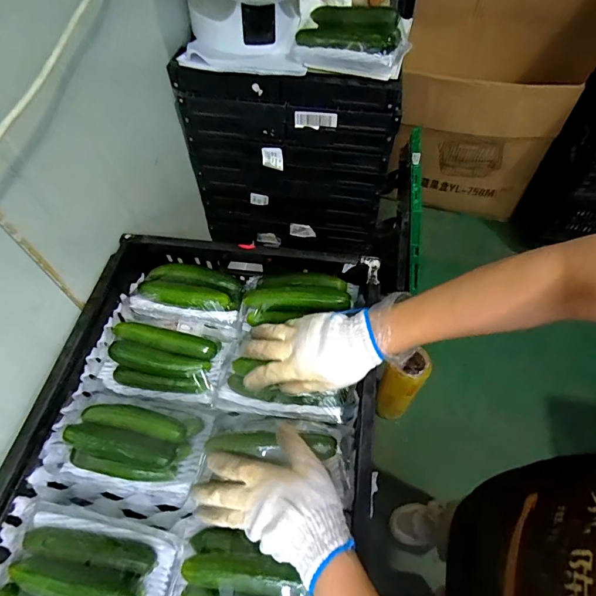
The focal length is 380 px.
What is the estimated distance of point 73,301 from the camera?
0.501m

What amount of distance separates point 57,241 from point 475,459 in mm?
1264

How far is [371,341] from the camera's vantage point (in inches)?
16.06

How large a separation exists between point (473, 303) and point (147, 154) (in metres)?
0.577

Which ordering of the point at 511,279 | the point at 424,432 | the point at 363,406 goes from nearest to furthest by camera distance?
the point at 511,279 < the point at 363,406 < the point at 424,432

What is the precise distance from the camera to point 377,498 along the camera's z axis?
118.5cm

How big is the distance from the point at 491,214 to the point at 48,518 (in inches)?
75.83

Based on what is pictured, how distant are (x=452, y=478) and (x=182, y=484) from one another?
3.352ft

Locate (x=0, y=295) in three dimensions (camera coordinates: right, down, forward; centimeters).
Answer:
(-31.4, -0.3, 40.0)

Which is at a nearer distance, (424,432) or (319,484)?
(319,484)

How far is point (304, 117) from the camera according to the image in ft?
2.212

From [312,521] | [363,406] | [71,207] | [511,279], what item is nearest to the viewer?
[312,521]

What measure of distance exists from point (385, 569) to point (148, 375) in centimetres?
97.5

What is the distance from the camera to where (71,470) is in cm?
45.7

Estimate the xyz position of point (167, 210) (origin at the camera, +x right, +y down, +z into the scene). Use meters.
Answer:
(-0.246, -0.164, 0.713)

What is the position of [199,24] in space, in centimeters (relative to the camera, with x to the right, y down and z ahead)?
(-17.5, -48.7, 67.5)

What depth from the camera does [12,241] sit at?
0.399 metres

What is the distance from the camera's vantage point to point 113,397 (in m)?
0.509

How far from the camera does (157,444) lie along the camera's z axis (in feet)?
1.429

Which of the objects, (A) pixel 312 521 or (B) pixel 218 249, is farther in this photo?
(B) pixel 218 249

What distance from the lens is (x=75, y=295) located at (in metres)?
0.506

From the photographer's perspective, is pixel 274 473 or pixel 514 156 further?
pixel 514 156

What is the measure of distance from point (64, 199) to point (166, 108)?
0.313m
